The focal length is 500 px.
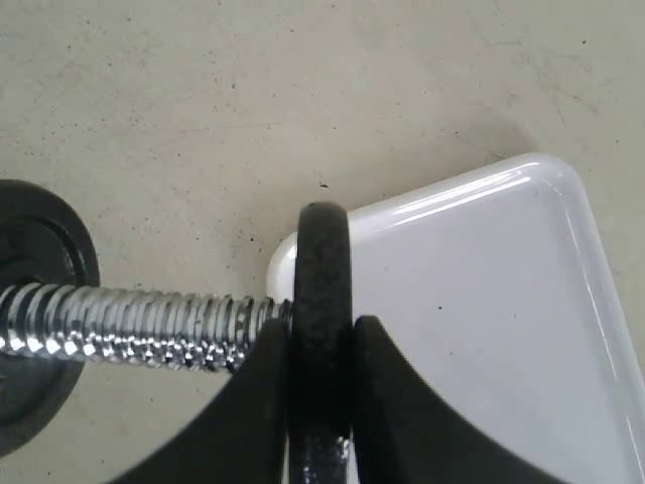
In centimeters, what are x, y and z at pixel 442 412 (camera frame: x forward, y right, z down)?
(7.7, 1.9, 3.0)

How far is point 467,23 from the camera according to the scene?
300mm

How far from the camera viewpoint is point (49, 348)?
0.159 metres

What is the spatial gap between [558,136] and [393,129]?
105 millimetres

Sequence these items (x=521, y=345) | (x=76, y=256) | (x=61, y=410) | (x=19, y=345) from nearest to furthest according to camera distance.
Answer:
(x=19, y=345) < (x=76, y=256) < (x=61, y=410) < (x=521, y=345)

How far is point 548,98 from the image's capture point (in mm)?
308

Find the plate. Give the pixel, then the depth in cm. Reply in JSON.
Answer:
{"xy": [320, 292], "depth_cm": 10.2}

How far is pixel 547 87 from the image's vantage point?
1.009ft

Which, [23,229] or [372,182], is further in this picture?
[372,182]

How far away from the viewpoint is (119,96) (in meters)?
0.264

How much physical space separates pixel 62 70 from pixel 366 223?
17.9 centimetres

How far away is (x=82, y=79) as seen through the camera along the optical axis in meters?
0.261

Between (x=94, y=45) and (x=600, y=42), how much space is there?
0.300m

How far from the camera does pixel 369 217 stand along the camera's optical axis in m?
0.279

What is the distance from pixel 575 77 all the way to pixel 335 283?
279mm

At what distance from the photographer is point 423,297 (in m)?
0.287

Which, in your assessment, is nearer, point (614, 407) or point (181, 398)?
point (181, 398)

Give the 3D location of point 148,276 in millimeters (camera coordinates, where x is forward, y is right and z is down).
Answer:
(263, -91, 30)
